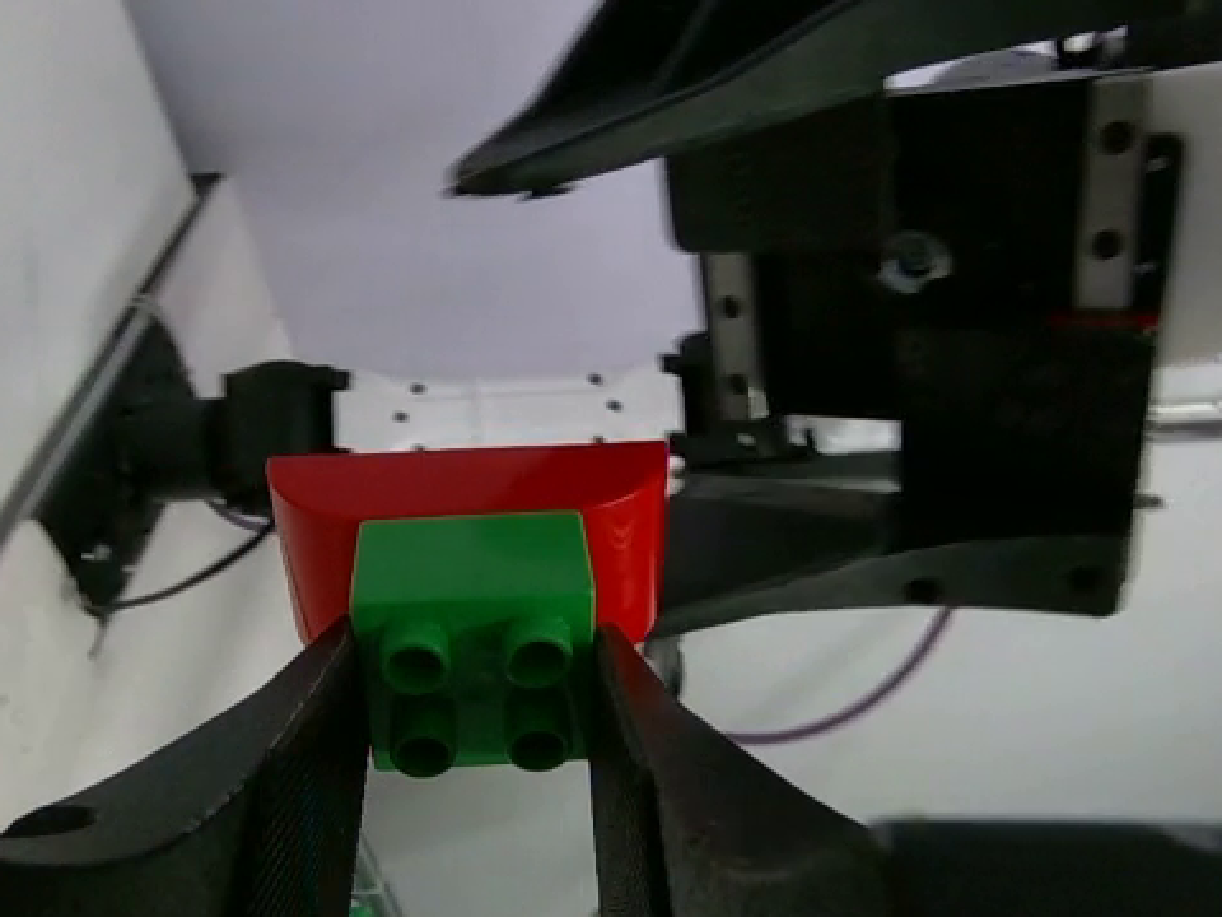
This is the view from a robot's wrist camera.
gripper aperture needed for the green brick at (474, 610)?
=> 3.0 cm.
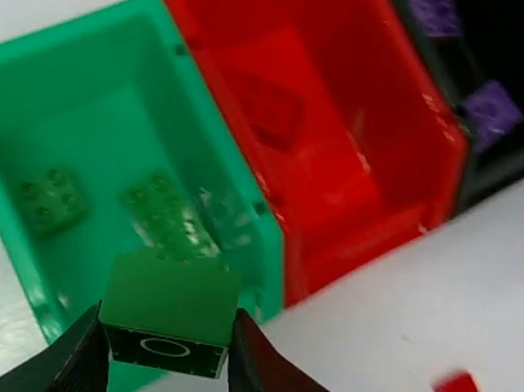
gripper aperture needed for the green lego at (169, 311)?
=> 3.2 cm.
